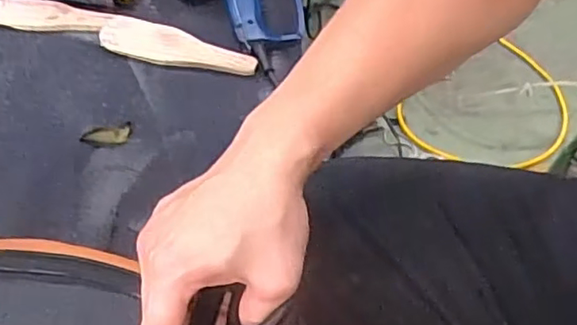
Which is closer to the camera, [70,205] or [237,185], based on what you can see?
[237,185]

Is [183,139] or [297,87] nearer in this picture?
[297,87]

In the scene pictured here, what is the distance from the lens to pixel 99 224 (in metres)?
0.67

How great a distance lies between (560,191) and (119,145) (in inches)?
18.96

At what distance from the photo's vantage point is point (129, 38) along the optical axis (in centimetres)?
80.1

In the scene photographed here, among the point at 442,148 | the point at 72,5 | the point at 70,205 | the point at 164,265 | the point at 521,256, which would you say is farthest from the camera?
the point at 442,148

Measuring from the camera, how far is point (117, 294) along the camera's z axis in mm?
437

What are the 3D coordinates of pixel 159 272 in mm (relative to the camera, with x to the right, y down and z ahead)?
(-70, 60, 331)

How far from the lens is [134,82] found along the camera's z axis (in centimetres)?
75.6

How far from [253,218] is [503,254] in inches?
8.18

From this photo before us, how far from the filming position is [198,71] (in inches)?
30.33

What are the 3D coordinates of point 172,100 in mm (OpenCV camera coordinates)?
(-142, -76, 732)

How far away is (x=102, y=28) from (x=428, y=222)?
54.4 centimetres

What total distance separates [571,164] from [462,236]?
21.80 inches

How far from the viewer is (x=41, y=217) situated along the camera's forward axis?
0.67 meters

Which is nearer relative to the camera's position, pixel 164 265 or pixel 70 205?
pixel 164 265

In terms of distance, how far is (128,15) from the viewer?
837mm

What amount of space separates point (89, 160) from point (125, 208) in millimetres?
79

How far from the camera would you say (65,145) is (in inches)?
28.07

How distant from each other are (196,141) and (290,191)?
37.9 cm

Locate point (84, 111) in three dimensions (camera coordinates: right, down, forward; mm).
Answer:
(-249, -62, 732)

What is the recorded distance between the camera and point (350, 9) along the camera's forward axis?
36.9cm

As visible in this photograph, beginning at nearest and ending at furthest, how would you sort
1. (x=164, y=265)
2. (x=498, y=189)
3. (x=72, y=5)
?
(x=164, y=265)
(x=498, y=189)
(x=72, y=5)
